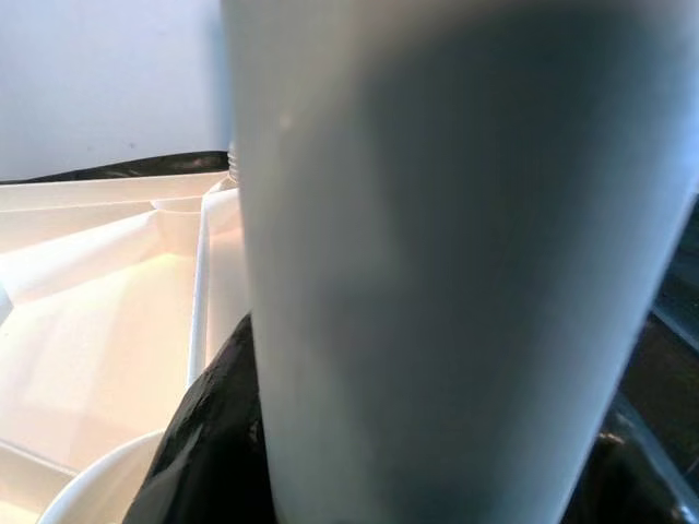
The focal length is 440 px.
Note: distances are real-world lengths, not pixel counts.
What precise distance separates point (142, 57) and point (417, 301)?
48.5cm

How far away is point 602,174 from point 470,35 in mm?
23

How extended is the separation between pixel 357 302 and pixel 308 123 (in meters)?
0.029

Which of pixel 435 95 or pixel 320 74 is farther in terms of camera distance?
pixel 320 74

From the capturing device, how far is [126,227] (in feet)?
1.054

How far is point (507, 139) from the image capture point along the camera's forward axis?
0.044m

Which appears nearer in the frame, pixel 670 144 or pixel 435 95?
pixel 435 95

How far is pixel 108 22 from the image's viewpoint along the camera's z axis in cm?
41.8

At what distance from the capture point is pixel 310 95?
0.251ft

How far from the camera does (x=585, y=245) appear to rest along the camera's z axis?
0.179 ft

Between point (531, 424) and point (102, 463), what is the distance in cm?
13.3

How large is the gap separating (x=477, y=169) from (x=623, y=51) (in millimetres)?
17

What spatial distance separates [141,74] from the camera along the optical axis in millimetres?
440

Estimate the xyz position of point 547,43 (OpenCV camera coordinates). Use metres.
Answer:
(0.018, -0.019, 0.039)

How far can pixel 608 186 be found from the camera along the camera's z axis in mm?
51

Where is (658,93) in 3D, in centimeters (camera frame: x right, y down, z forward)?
(3.4, -1.8, 4.9)

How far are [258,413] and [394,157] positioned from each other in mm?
41

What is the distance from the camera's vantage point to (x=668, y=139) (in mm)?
59

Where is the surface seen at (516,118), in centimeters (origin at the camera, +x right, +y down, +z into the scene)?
(1.6, -1.3, 4.3)

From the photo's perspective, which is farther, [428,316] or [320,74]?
[320,74]

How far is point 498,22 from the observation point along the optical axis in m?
0.039
